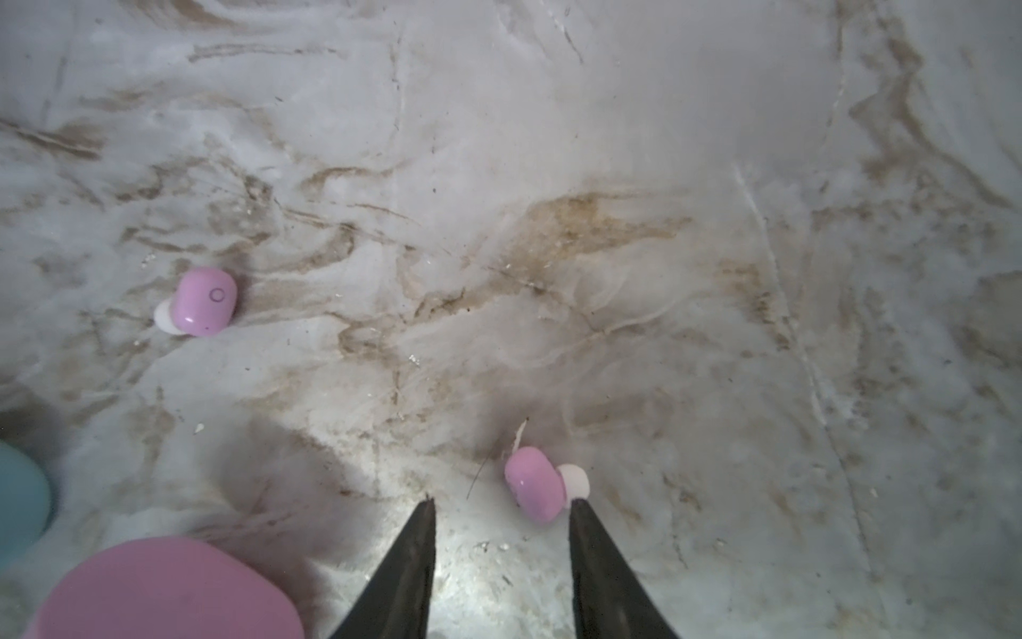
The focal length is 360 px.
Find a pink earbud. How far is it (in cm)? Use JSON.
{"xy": [197, 313], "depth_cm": 11.4}
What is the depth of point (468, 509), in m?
0.122
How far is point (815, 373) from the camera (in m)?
0.120
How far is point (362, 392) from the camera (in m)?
0.124
